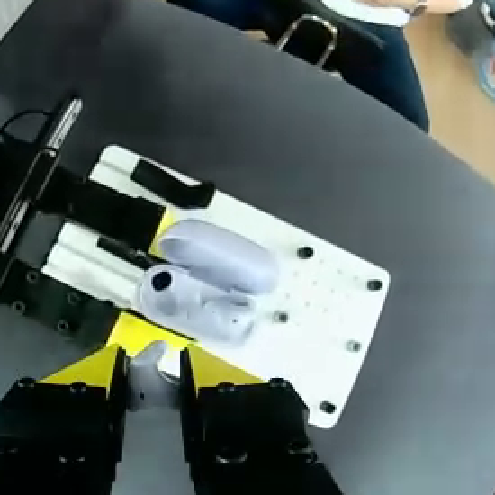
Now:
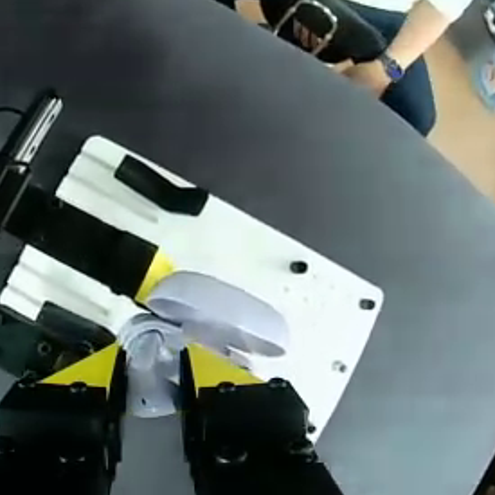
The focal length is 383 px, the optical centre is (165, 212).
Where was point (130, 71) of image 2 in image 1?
[139, 86]
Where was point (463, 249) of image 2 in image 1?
[466, 229]
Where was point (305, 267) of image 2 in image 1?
[311, 252]
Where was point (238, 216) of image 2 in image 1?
[243, 208]
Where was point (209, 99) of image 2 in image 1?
[212, 107]
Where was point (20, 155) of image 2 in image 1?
[50, 143]
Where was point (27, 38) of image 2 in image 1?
[44, 62]
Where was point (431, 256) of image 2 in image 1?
[434, 238]
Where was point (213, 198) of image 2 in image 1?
[219, 193]
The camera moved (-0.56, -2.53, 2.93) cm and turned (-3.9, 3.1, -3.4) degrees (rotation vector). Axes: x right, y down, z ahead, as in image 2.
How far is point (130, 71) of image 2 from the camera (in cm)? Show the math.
Match in image 1: (139, 86)
Lens distortion: too large to triangulate
Estimated depth ≈ 32.0 cm
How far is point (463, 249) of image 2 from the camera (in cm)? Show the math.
Match in image 1: (466, 229)
Lens distortion: too large to triangulate
Estimated depth ≈ 33.6 cm
